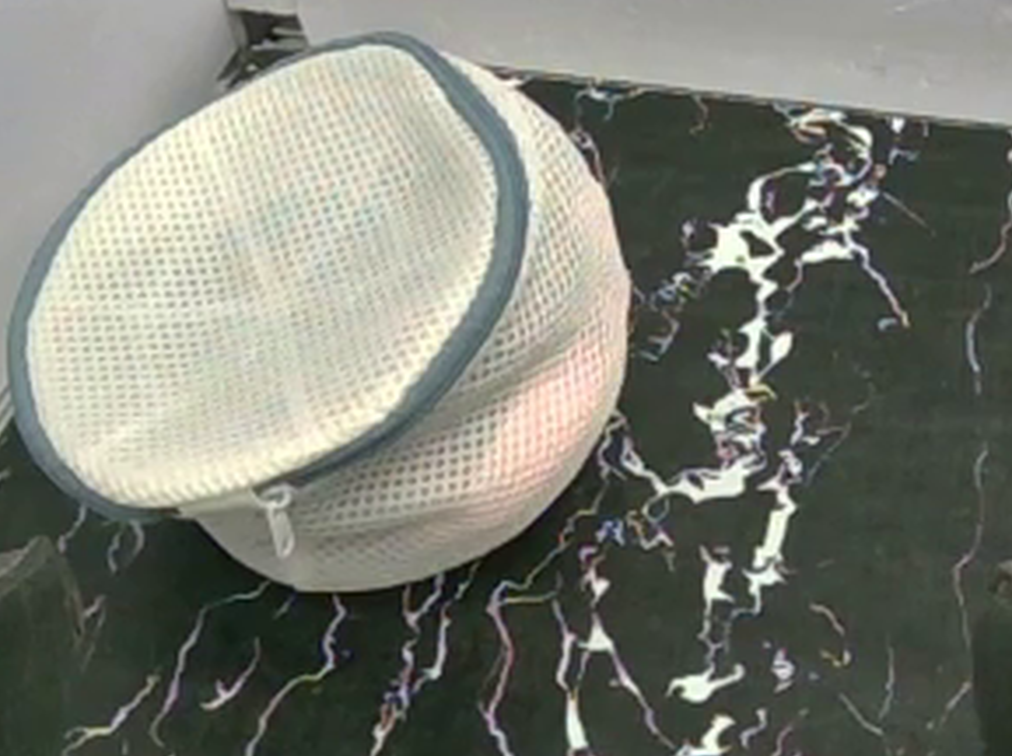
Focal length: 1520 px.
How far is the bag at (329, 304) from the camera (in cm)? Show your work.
True span: about 17.7 cm
Endpoints: (76, 203), (606, 415)
Span in the image = sqrt((606 - 76)^2 + (415 - 203)^2) = 571 px
Depth = focal length * true span / span in the image = 1520 * 17.7 / 571 = 47.1 cm
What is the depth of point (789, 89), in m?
0.644
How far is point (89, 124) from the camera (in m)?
0.631
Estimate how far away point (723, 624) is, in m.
0.467
